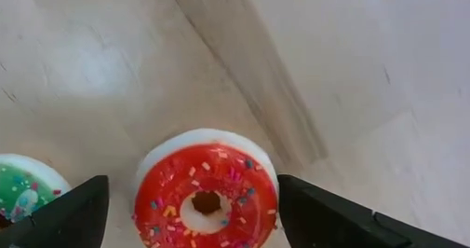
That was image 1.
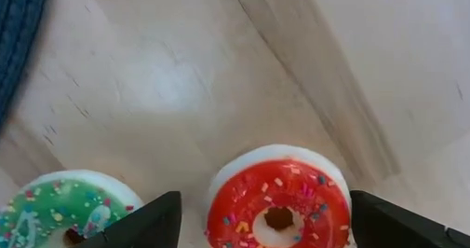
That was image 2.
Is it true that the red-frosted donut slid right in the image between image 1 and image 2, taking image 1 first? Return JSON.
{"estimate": "yes"}
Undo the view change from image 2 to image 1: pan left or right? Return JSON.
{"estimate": "left"}
